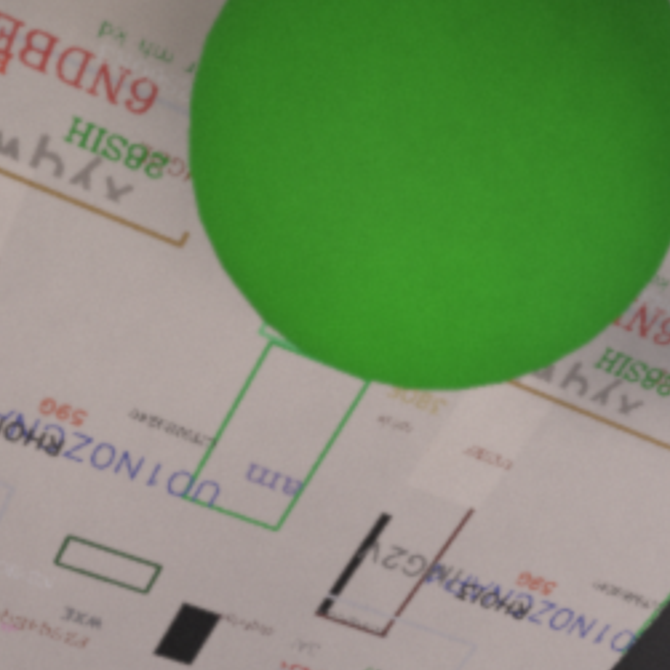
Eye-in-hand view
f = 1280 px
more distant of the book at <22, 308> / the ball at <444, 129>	book
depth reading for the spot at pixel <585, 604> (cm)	17
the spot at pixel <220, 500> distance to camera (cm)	15
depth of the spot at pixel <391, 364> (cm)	10
